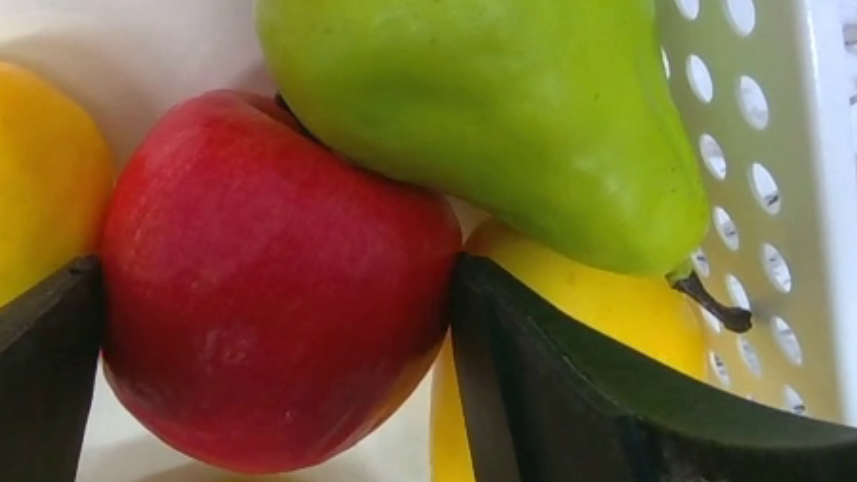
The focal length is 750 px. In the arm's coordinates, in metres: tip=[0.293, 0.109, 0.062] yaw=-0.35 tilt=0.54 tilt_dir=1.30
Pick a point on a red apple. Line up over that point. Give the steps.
Red apple: at (275, 221)
Spot straight below the gripper: (288, 278)
Offset right in the picture ~ 0.001 m
Offset up in the picture ~ 0.021 m
Picture right, in the arm's axes = (cos(yaw), sin(yaw)) = (cos(-0.35), sin(-0.35)) = (0.939, -0.343)
Picture up, in the arm's axes = (-sin(yaw), cos(yaw)) = (0.343, 0.939)
Move = offset right * picture right + offset up * picture up = 0.001 * (0.939, -0.343) + 0.021 * (0.343, 0.939) = (0.008, 0.019) m
Target = tip + move = (0.293, 0.109) + (0.008, 0.019) = (0.301, 0.128) m
Distance to move = sqrt(0.008**2 + 0.019**2) = 0.021 m
Lined up already (within 0.02 m)? 0.021 >= 0.02, so no
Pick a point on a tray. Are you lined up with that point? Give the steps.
Tray: at (817, 4)
Spot straight below the gripper: (288, 278)
Offset right in the picture ~ 0.071 m
Offset up in the picture ~ 0.057 m
Picture right, in the arm's axes = (cos(yaw), sin(yaw)) = (cos(-0.35), sin(-0.35)) = (0.939, -0.343)
Picture up, in the arm's axes = (-sin(yaw), cos(yaw)) = (0.343, 0.939)
Move = offset right * picture right + offset up * picture up = 0.071 * (0.939, -0.343) + 0.057 * (0.343, 0.939) = (0.086, 0.029) m
Target = tip + move = (0.293, 0.109) + (0.086, 0.029) = (0.379, 0.138) m
Distance to move = sqrt(0.086**2 + 0.029**2) = 0.091 m
Lined up (within 0.02 m)? 0.091 >= 0.02, so no
